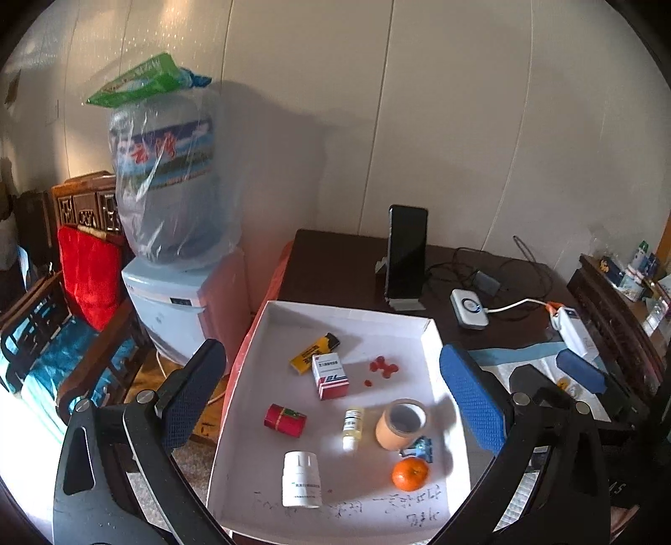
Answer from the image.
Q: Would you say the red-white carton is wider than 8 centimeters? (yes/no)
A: No
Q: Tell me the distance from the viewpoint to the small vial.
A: 24.4 centimeters.
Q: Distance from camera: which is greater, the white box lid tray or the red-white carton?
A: It would be the white box lid tray.
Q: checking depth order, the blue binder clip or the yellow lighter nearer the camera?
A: Should be the blue binder clip.
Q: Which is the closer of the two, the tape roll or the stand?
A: The tape roll is nearer the lens.
